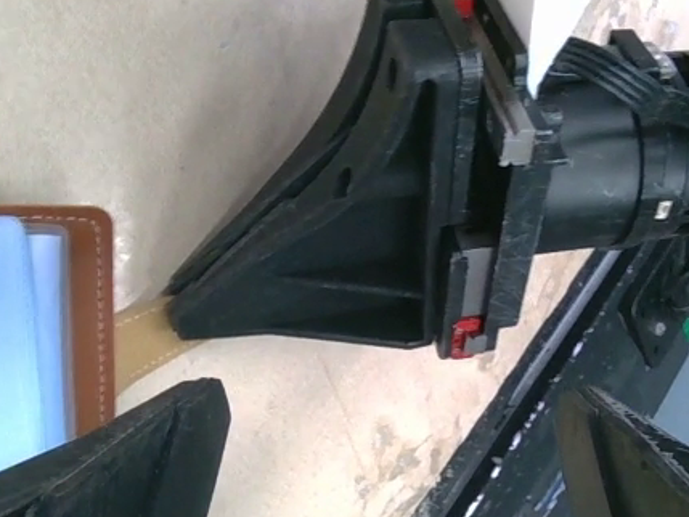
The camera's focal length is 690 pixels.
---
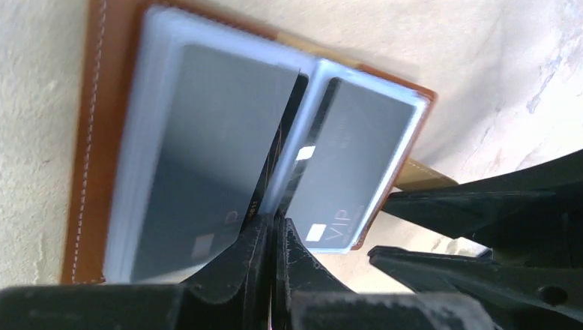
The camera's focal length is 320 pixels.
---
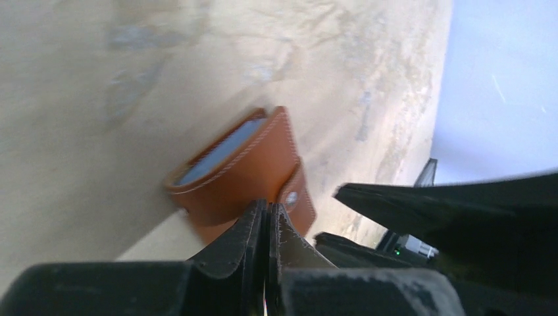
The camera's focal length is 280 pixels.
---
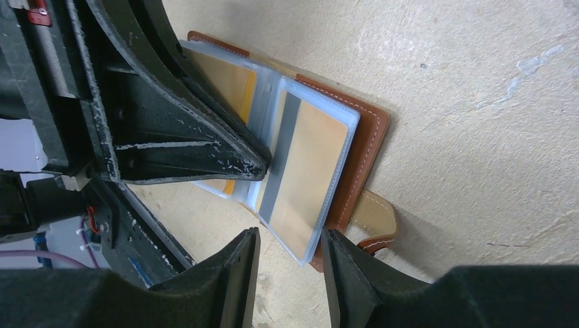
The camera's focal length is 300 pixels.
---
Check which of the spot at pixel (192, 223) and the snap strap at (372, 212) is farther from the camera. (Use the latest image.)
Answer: the spot at pixel (192, 223)
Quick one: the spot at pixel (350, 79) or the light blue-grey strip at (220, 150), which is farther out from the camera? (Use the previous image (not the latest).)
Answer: the spot at pixel (350, 79)
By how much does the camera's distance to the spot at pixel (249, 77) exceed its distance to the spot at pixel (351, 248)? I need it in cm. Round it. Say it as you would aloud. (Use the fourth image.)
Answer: seven centimetres
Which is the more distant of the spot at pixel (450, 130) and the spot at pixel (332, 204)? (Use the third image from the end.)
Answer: the spot at pixel (450, 130)
